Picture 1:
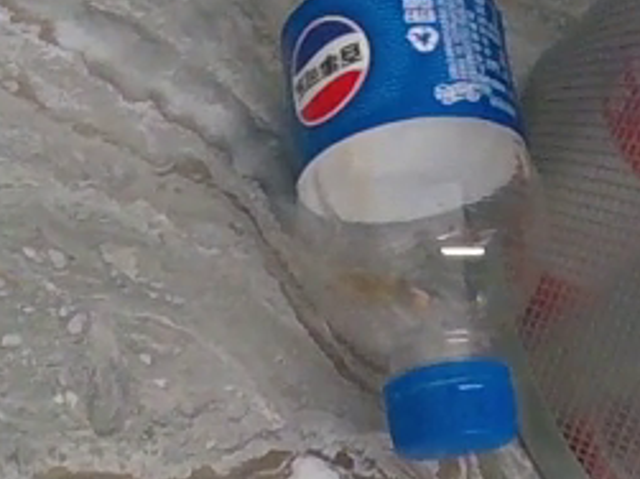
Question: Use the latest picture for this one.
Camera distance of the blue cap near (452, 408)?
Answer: 9 inches.

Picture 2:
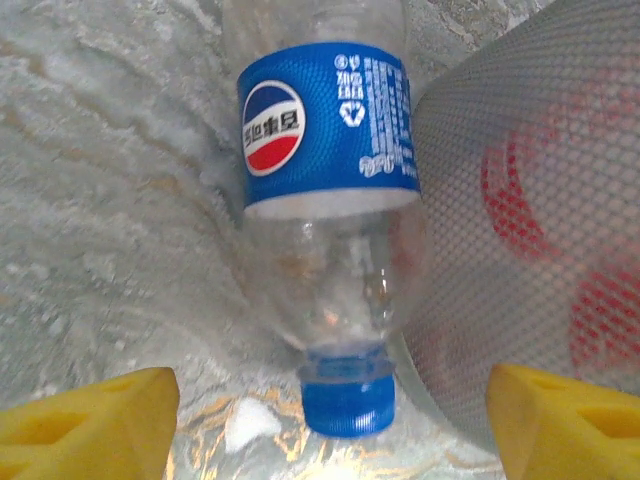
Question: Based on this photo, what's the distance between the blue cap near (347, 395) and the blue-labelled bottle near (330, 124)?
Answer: 3 inches.

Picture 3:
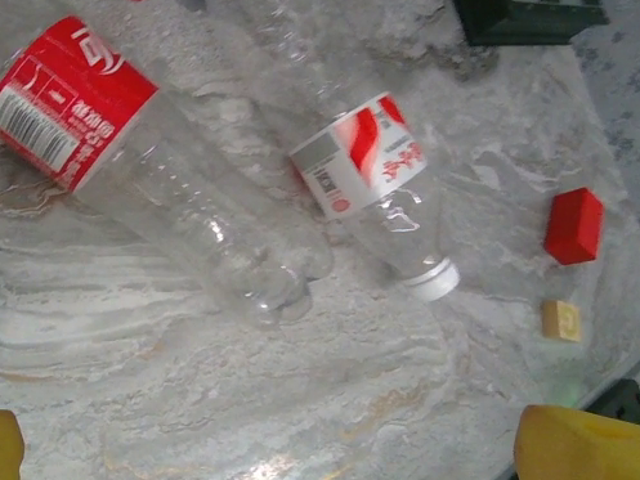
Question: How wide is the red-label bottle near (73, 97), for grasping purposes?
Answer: 2 inches.

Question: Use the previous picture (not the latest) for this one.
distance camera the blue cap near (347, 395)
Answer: 4 inches.

